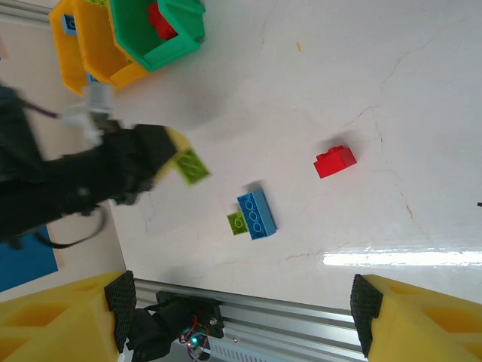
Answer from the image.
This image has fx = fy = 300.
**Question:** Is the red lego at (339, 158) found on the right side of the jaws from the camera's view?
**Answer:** yep

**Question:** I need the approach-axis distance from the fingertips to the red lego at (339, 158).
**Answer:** 0.212 meters

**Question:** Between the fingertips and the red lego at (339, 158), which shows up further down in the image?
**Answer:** the fingertips

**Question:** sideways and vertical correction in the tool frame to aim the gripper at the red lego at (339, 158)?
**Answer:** right 0.098 meters / down 0.043 meters

